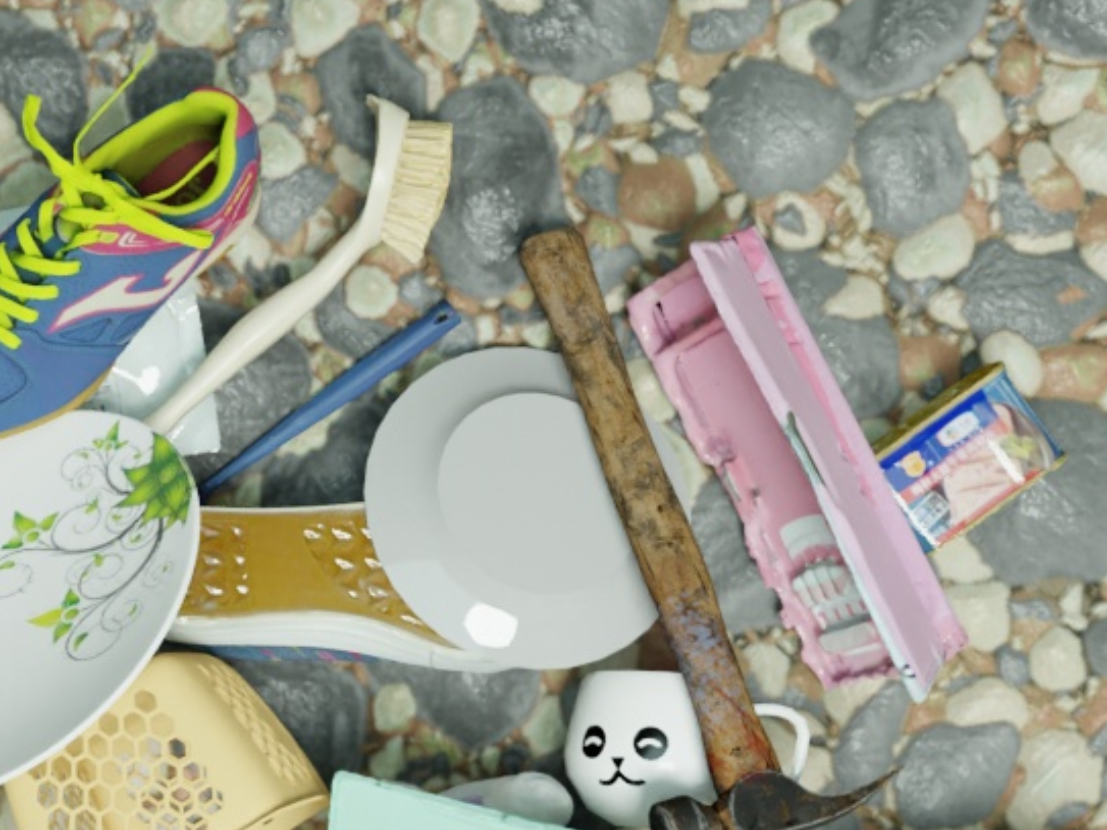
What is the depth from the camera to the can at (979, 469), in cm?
94.9
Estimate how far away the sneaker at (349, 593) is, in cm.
96.4
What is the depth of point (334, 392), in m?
0.979
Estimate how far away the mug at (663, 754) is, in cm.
93.5
